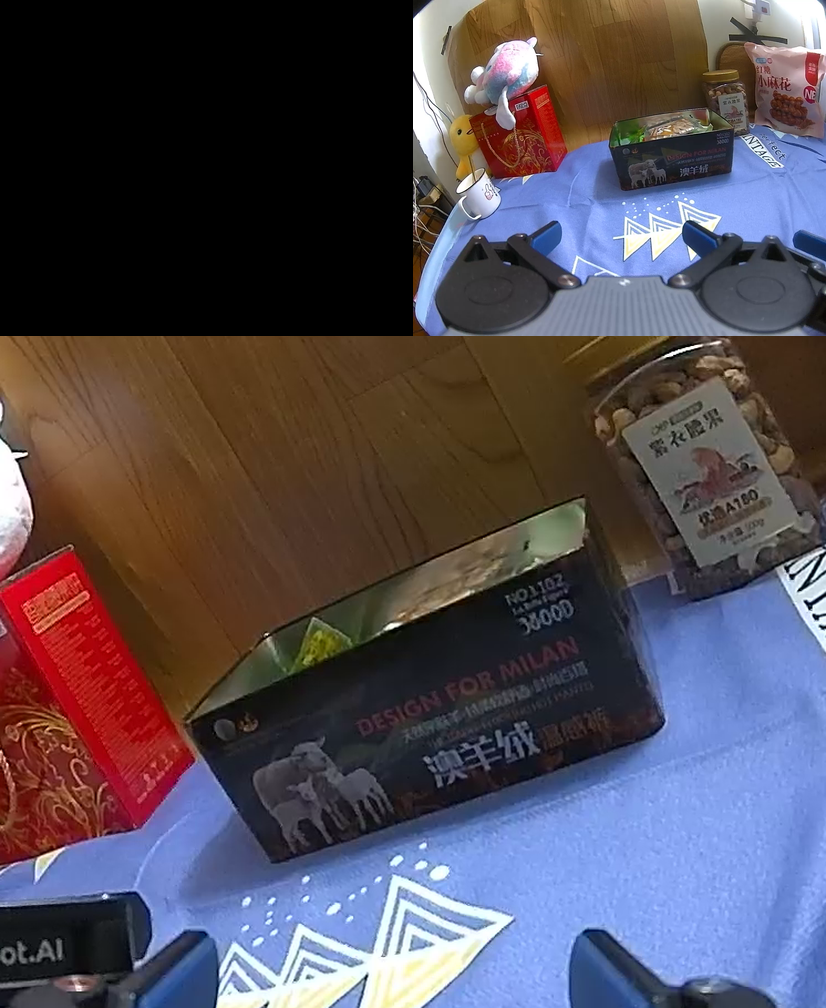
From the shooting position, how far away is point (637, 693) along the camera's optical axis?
13.04 inches

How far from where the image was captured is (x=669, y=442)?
16.28 inches

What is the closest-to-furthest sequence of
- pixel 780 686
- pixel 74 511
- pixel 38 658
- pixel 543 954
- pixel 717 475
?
pixel 543 954, pixel 780 686, pixel 717 475, pixel 38 658, pixel 74 511

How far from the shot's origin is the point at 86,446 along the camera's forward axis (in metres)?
0.58

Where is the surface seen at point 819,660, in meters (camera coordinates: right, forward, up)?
(0.162, 0.302, 0.008)

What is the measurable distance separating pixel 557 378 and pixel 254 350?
0.662 ft

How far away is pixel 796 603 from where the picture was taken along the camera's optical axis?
0.37 metres

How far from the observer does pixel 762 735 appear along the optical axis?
0.28 metres

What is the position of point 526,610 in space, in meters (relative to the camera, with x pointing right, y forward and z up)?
(0.045, 0.325, 0.025)

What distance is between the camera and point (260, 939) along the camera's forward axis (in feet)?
1.11

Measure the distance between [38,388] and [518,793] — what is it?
0.48 m

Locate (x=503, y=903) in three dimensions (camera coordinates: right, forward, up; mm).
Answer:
(32, 283, -81)

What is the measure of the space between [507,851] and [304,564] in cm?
34.3

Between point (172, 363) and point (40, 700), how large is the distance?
253 millimetres

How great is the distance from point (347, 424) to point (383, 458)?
34 mm

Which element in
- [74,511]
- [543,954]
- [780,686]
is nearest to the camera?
[543,954]

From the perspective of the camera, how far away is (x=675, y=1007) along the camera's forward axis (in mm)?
87

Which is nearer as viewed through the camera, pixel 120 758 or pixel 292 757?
pixel 292 757

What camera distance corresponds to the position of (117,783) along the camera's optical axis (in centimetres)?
55.3

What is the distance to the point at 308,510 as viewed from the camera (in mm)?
577

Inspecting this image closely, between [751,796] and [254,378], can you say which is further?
[254,378]

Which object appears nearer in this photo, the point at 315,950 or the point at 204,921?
the point at 315,950

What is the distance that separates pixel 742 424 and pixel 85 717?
17.98 inches
